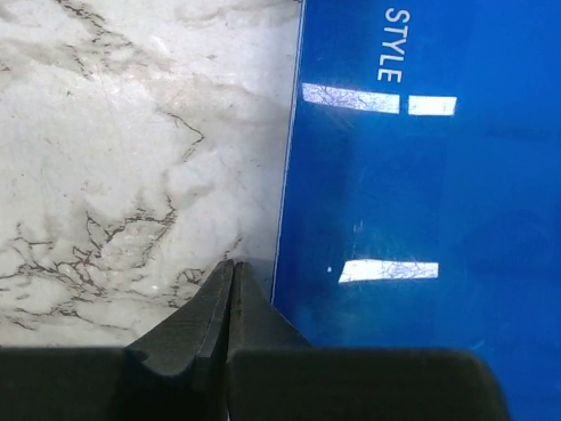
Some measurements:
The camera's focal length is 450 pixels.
Say whether the spot at (417, 95) is located less than 29 centimeters from the camera that shot this.
(A) Yes (B) No
(A)

Depth reading at the spot at (331, 209)?
(A) 14.8 centimeters (B) 8.9 centimeters
(A)

Determine whether the spot at (539, 177) is located at a distance greater than 7 centimeters from the camera.
(A) No (B) Yes
(B)

Can you measure the spot at (19, 173) to the spot at (27, 234)?
(A) 2.1 centimeters (B) 0.9 centimeters
(A)

What's the range from the camera to the spot at (206, 56)?
(A) 14.0 centimeters (B) 8.4 centimeters
(A)

Need depth of the spot at (478, 86) from the camera.
(A) 21.8 centimeters (B) 14.2 centimeters
(B)

